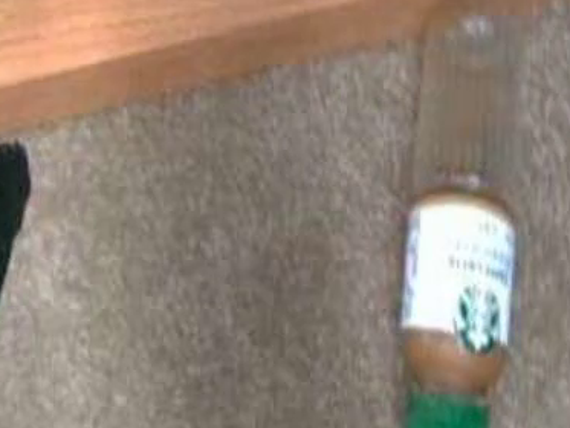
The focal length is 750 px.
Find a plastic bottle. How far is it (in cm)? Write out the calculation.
Pixel: (459, 230)
Endpoints: (409, 231), (515, 239)
Size in pixels = √((515 - 409)² + (239 - 231)²) = 106 px
Real size ≈ 5.1 cm
Distance = focal length · real size / size in pixels = 750 · 5.1 / 106 = 36.1 cm
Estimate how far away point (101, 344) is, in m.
0.405
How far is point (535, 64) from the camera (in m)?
0.432
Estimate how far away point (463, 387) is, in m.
0.347
